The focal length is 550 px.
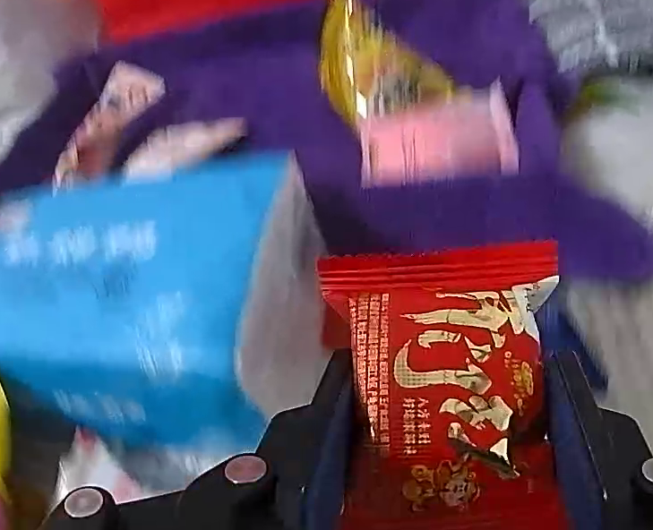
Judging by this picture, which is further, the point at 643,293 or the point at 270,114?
the point at 270,114

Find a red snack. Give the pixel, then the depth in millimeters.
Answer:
(444,387), 102 millimeters

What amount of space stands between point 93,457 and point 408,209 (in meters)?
0.150

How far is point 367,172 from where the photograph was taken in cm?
24.6

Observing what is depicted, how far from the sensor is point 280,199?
18.0 cm

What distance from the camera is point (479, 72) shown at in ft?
0.928

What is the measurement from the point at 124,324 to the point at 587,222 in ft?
0.524

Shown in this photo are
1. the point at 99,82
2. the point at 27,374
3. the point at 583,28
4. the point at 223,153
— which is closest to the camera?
the point at 27,374

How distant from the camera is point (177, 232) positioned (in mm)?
175

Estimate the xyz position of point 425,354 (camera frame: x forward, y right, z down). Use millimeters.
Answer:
(107, 19, 18)

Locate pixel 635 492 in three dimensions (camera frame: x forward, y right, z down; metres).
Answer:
(0.067, 0.043, 0.035)

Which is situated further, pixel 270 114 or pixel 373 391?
pixel 270 114

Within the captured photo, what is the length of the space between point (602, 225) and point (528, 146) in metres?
0.045

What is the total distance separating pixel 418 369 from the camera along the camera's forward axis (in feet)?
0.345

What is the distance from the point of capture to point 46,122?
1.165 ft

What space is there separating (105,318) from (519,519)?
0.127m

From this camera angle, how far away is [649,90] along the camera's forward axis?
257 mm

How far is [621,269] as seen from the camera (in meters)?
0.181
